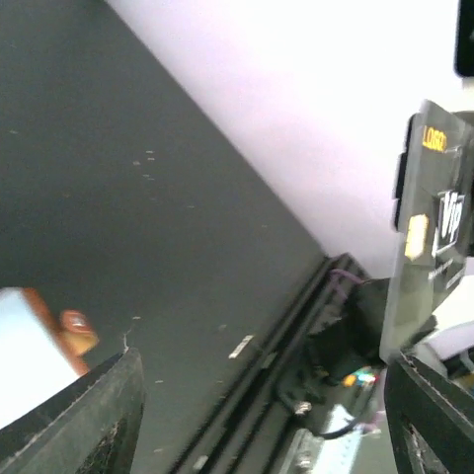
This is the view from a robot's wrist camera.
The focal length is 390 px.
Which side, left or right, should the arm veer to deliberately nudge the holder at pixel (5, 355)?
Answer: Left
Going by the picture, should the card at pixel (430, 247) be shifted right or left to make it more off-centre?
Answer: Right
